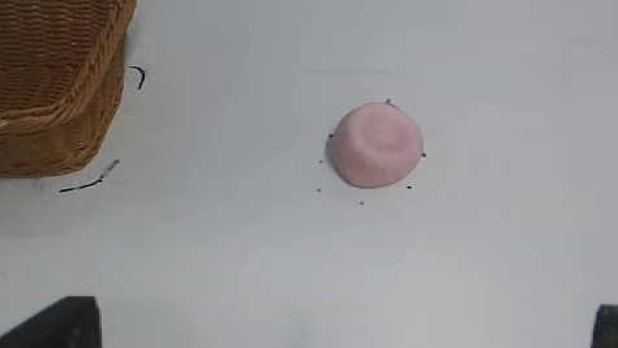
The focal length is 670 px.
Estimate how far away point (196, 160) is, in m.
0.513
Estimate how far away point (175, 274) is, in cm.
44.0
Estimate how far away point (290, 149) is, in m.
0.517
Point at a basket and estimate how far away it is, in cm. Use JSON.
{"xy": [18, 65], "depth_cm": 59.5}
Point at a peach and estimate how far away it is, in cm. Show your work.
Position in the image: (376, 146)
Opposite edges: (342, 179), (408, 114)
Size in pixels = √((408 − 342)² + (179 − 114)²) = 93 px
Real size ≈ 6.7 cm
Distance = focal length × real size / size in pixels = 670 × 6.7 / 93 = 48.3 cm
